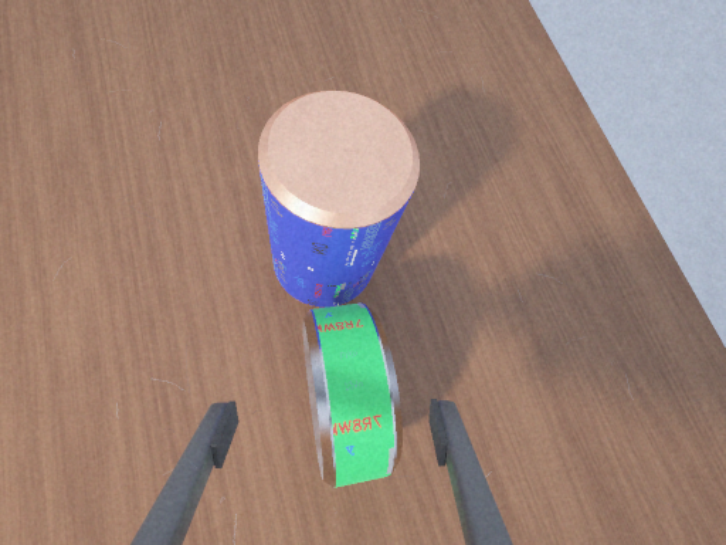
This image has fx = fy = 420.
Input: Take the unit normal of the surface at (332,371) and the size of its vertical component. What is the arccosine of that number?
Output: Approximately 7 deg
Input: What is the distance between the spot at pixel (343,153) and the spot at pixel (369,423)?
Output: Approximately 10.9 centimetres
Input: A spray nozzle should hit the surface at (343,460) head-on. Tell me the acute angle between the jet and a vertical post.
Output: Approximately 45 deg
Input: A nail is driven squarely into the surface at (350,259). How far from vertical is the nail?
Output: Approximately 90 deg
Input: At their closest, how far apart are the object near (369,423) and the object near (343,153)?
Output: Approximately 1.1 centimetres
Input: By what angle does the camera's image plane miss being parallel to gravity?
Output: Approximately 68 deg
